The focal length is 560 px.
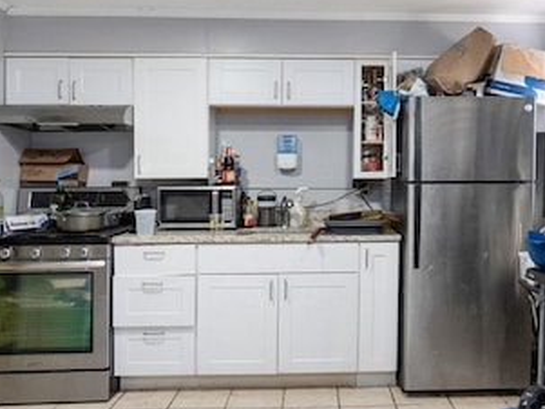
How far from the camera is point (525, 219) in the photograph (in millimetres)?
3217

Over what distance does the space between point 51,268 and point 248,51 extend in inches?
73.4

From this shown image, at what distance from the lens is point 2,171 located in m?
3.99

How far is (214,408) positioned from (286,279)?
0.86 m

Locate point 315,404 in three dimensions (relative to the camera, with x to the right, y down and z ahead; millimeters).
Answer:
(270, 1193, 3301)

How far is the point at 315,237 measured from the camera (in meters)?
3.47

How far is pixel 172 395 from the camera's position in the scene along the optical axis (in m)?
3.56

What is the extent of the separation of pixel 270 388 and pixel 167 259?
1.04 meters

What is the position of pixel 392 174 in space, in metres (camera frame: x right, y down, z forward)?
(0.82, -0.20, 3.72)

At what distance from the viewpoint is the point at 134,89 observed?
3.92m

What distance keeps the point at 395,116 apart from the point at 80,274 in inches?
85.8

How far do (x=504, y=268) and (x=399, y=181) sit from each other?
34.0 inches

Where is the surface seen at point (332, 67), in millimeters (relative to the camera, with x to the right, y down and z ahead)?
(423, -928, 3815)

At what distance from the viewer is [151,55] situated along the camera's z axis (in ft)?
12.9

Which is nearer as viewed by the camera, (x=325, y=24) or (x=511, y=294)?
(x=511, y=294)

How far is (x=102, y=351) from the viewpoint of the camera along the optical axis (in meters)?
3.49

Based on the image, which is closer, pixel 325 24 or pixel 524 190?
pixel 524 190

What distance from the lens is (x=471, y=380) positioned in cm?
329

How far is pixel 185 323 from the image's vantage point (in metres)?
3.52

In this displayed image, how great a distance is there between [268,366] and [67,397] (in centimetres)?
119

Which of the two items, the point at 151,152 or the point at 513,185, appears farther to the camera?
the point at 151,152
